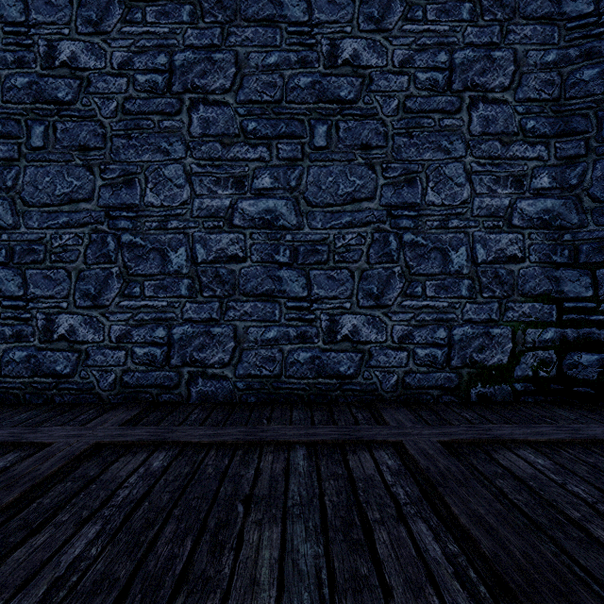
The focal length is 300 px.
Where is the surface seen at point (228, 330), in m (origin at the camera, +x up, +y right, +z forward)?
(-0.36, -0.92, 3.78)

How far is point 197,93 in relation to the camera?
3.78 meters

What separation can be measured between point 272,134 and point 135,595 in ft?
13.8

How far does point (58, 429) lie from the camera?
114 inches

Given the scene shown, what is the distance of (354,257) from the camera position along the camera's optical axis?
380cm

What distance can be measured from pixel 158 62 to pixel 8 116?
198 cm

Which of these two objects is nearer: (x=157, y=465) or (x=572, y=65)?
(x=157, y=465)

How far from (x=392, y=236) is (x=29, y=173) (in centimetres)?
459

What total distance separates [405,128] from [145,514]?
15.0 ft

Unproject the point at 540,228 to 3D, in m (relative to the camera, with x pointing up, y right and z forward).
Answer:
(0.93, 3.02, 3.82)

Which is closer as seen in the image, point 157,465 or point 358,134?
point 157,465

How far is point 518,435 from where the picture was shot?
277cm

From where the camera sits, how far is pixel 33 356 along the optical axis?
375cm

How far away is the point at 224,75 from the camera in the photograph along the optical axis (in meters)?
3.78

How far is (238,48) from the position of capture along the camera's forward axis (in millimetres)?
3781

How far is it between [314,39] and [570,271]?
171 inches

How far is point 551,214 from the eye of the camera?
3826 mm

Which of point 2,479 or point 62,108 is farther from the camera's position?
point 62,108

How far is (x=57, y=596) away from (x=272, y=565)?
3.00 ft

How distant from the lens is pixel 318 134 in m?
3.79

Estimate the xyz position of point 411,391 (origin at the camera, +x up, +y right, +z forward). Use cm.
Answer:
(-112, 139, 381)
